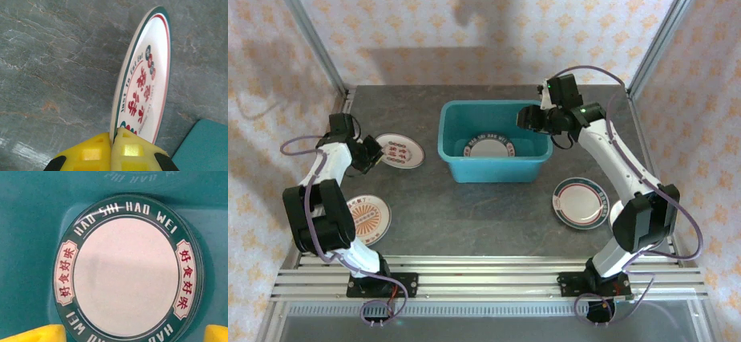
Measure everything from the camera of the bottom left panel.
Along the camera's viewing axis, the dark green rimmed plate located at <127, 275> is 322 millimeters out.
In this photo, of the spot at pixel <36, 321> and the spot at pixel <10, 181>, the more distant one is the spot at pixel <36, 321>.
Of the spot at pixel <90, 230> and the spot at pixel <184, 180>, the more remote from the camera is the spot at pixel <90, 230>.
